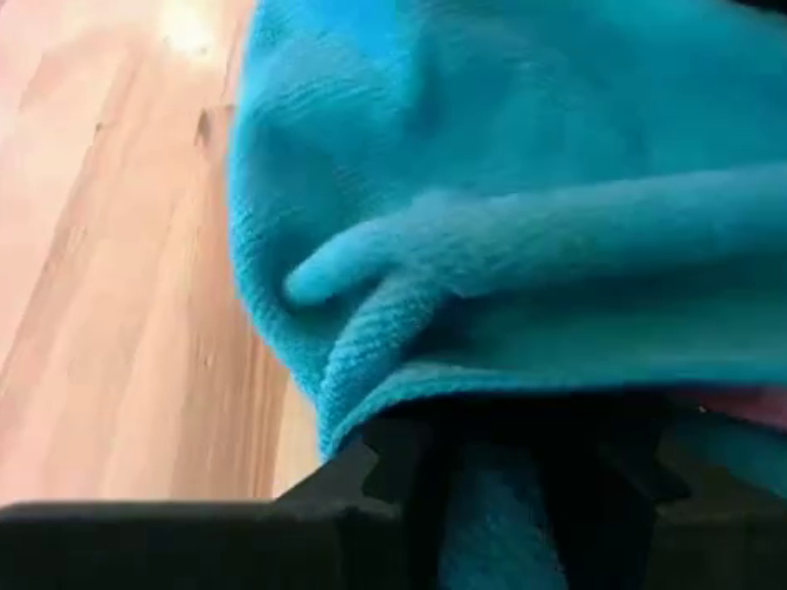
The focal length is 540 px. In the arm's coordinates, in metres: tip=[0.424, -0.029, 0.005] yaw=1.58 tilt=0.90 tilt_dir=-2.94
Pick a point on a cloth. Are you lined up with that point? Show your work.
Cloth: at (708, 265)
Where the gripper would land if lowered straight down: (492, 391)
Offset right in the picture ≈ 0.040 m
Offset up in the picture ≈ 0.012 m
Picture right, in the arm's axes = (cos(yaw), sin(yaw)) = (cos(1.58), sin(1.58)) = (-0.009, 1.000)
Picture up, in the arm's axes = (-sin(yaw), cos(yaw)) = (-1.000, -0.009)
Move = offset right × picture right + offset up × picture up = 0.040 × (-0.009, 1.000) + 0.012 × (-1.000, -0.009) = (-0.012, 0.040) m
New position = tip + move = (0.424, -0.029) + (-0.012, 0.040) = (0.412, 0.011) m
Distance to move = √((-0.012)² + 0.040²) = 0.042 m
Lined up (within 0.02 m)? 0.042 ≥ 0.02, so no
